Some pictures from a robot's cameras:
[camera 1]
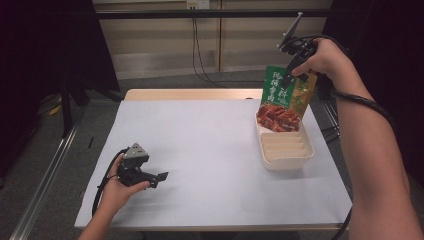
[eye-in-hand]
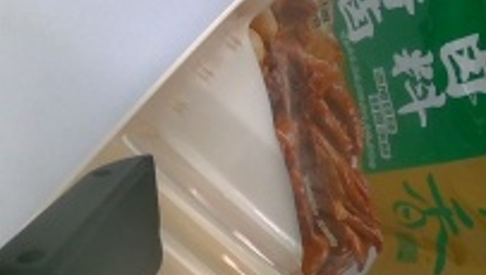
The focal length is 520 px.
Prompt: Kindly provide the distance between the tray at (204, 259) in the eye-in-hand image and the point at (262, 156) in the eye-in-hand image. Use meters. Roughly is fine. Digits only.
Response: 0.07

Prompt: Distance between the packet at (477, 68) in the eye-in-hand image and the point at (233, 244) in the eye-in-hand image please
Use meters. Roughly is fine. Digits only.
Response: 0.20

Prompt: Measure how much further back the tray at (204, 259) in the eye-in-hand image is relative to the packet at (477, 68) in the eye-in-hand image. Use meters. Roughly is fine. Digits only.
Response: 0.17

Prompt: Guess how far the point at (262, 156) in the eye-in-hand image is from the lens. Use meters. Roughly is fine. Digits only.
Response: 0.32

